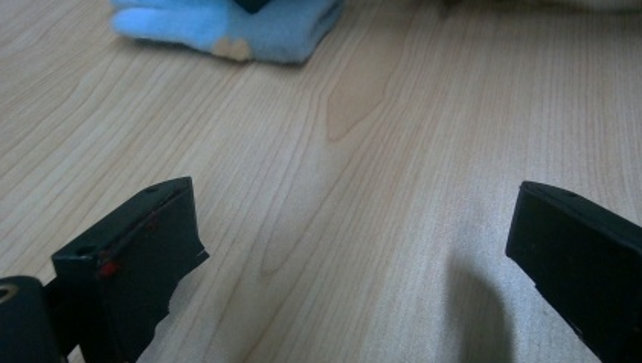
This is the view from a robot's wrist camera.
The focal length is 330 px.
Q: Find the depth of the pinched glove seen at (227, 25). Answer in centimetres. A rough figure will do.
A: About 16 centimeters.
Q: Which of these two is further from the camera: point (304, 119), point (231, 243)?
A: Point (304, 119).
Q: which of point (246, 240) and point (539, 128) does the camera see from farther away
A: Point (539, 128).
Q: How far apart, point to point, are the pinched glove seen at (227, 25) and point (603, 202)? Answer in centimetres. A rough figure will do.
A: About 17 centimeters.
Q: Let me check the distance from point (539, 128) to point (231, 243). Answer in centimetres. A rough figure will do.
A: About 13 centimeters.
Q: I'd like to know which is nearer the camera: point (554, 163) or point (170, 106).
A: Point (554, 163).
Q: i need the depth for point (603, 202)
Answer in centimetres. A rough figure will do.
A: About 12 centimeters.
